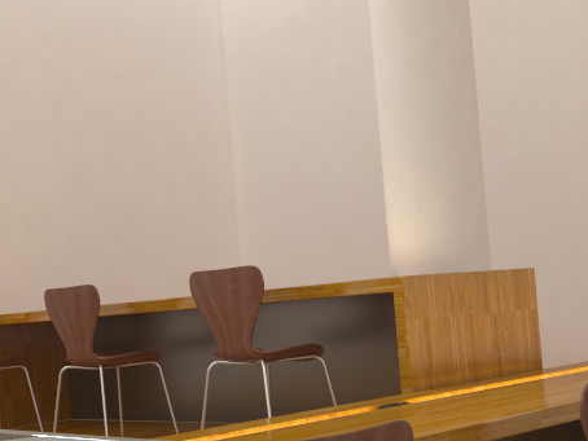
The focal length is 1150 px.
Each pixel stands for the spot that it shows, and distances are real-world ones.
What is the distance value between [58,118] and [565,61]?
310 cm

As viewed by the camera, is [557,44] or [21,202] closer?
[557,44]

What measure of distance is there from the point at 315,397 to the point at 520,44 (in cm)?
253

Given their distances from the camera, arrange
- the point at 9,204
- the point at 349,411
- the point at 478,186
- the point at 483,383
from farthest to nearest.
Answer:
the point at 9,204
the point at 478,186
the point at 483,383
the point at 349,411

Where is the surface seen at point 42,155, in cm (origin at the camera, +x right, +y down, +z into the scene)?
(-153, -39, 711)

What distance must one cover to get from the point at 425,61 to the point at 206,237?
348 centimetres

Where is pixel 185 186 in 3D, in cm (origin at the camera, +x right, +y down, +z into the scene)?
(-73, -23, 786)

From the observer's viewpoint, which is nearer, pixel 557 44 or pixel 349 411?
pixel 349 411

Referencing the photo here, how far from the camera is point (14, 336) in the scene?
246 inches

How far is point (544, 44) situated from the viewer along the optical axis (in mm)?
6311

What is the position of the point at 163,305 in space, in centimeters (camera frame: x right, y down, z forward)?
(-52, 35, 465)

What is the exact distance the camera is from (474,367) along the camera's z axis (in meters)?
3.95

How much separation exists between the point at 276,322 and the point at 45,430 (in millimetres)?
1519

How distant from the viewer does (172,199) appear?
777 cm

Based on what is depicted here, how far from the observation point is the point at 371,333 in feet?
15.8

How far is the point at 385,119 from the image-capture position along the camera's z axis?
4845 millimetres

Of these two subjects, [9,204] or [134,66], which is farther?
[134,66]

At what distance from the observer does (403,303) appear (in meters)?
3.74

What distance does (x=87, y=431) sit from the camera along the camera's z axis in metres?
5.68

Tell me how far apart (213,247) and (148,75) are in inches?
48.8

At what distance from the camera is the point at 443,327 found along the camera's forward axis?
12.7ft

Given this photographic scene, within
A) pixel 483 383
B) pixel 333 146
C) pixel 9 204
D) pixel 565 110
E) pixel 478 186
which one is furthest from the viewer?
pixel 333 146

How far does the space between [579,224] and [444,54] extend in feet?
5.95
